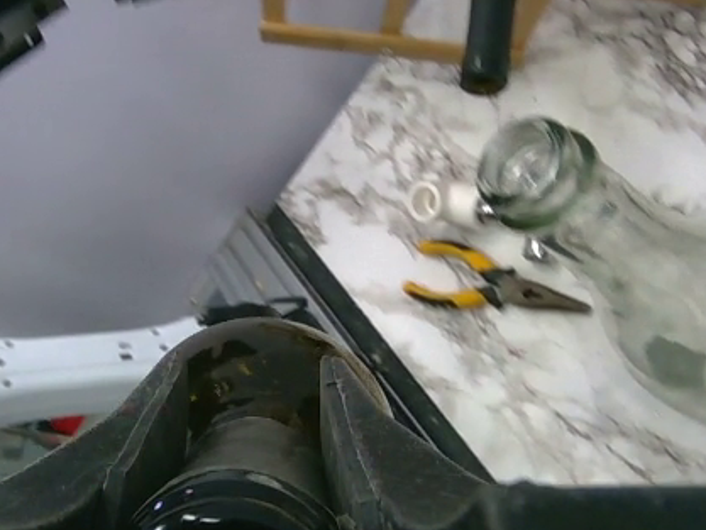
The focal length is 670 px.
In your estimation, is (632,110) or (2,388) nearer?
(2,388)

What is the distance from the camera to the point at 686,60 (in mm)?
500

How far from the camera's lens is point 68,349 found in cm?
47.6

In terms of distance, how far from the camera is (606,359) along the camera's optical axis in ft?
1.524

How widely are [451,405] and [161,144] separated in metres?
0.418

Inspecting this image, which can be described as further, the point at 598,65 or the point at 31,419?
the point at 598,65

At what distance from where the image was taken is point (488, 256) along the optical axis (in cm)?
55.4

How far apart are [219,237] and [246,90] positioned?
0.623 feet

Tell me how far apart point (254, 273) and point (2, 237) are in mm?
279

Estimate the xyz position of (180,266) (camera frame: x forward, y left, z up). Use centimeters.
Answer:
(81.6, 21.7, -0.2)

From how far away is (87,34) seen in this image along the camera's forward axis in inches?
24.26

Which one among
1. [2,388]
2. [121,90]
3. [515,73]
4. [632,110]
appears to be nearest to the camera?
[2,388]

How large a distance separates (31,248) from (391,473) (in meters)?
0.719

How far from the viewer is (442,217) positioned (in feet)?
1.835

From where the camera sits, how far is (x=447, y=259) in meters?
0.586

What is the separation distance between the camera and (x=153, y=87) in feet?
2.219

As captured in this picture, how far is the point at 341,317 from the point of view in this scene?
2.146 feet

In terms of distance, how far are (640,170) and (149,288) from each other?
56.6 centimetres

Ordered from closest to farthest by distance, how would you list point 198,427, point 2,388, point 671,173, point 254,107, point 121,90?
point 198,427, point 2,388, point 671,173, point 121,90, point 254,107

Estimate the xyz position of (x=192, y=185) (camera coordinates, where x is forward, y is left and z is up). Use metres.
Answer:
(0.762, 0.188, 0.092)

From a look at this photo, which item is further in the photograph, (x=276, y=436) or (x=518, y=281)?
(x=518, y=281)

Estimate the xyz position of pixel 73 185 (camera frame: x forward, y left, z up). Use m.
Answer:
(0.691, 0.301, 0.086)

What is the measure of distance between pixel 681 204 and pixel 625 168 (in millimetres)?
52
